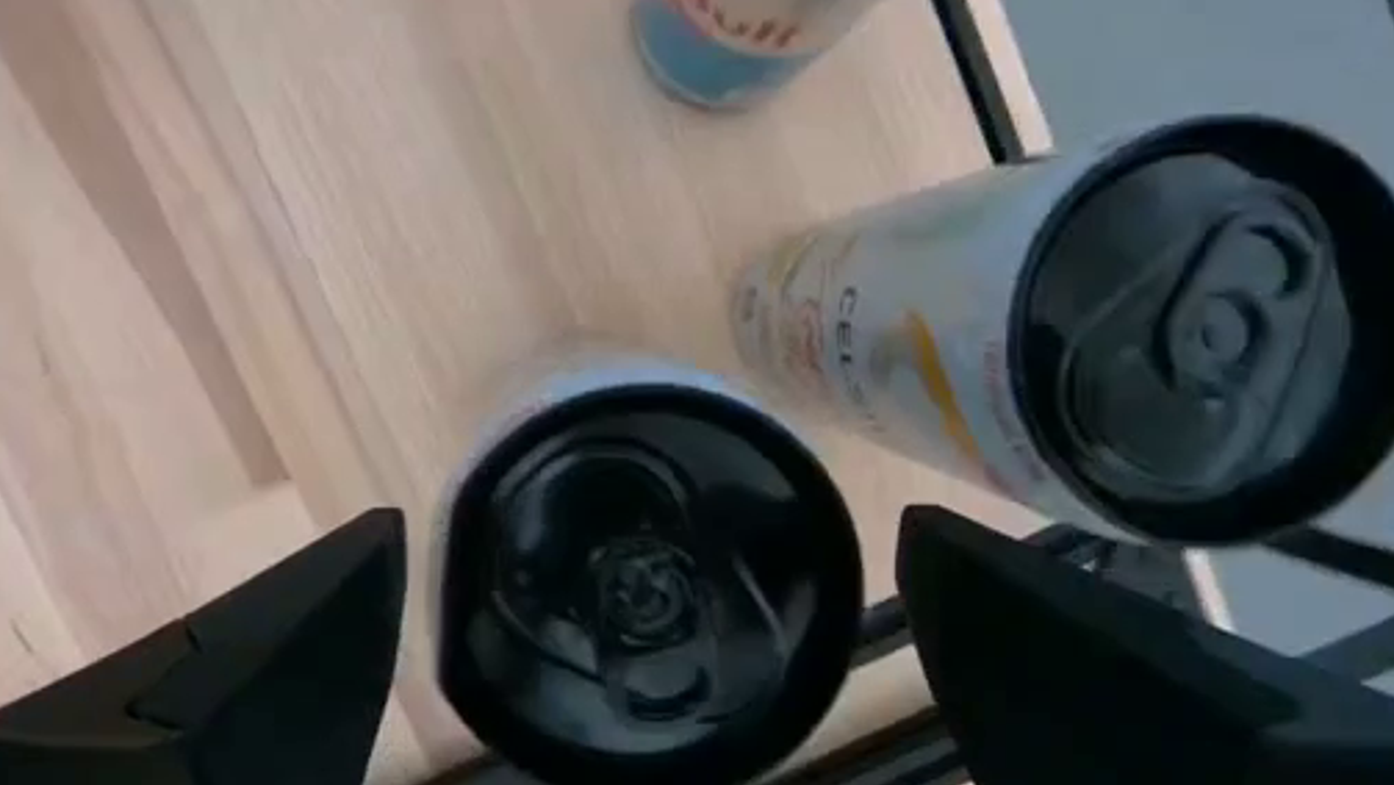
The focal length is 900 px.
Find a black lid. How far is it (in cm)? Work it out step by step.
Location: (1223, 298)
Edges: (1224, 120), (1224, 539)
Apparent size = 539 - 120 = 419 px
Physical size ~ 5.4 cm
Distance from the camera = focal length * physical size / apparent size = 900 * 5.4 / 419 = 11.6 cm
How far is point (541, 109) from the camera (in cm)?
25.9
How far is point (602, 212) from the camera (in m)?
0.262
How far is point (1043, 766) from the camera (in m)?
0.079
